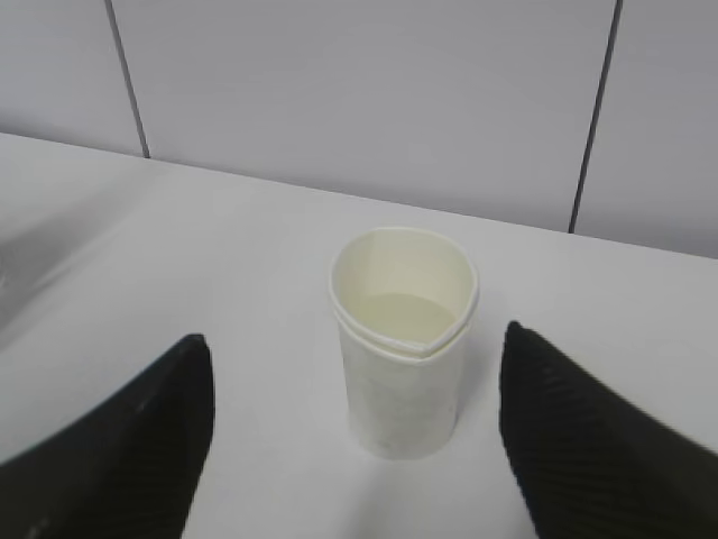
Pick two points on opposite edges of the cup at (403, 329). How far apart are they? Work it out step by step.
Real span ≈ 10.8 cm
Edges: (403, 228), (403, 458)
Apparent span = 458 − 228 = 230 px
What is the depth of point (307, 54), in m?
0.432
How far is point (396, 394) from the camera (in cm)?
22.3
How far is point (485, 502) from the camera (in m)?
0.242
